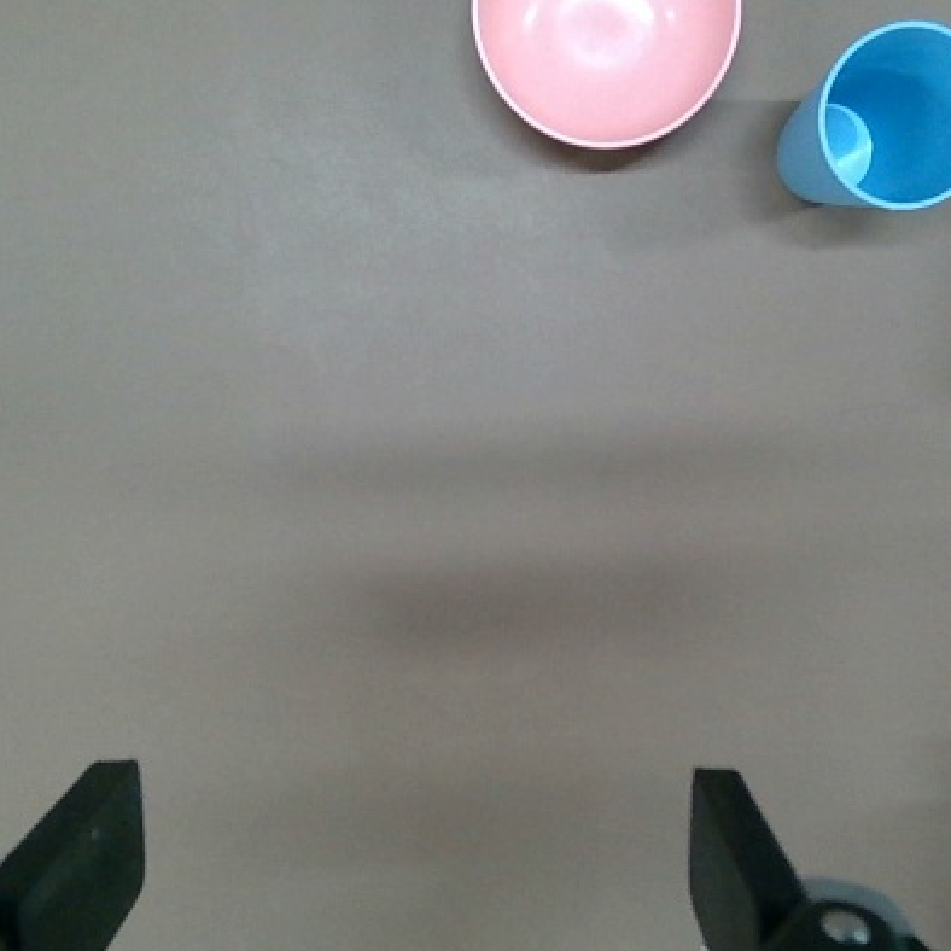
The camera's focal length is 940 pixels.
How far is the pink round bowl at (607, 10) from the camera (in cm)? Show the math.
Real size ≈ 13.4 cm
Edges: (474, 7), (739, 7)
Size in pixels = 739 - 474 = 265 px
Distance from the camera = focal length * real size / size in pixels = 940 * 13.4 / 265 = 47.5 cm
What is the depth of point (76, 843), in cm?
12.5
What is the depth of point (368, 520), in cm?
55.6
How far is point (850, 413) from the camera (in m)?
0.55
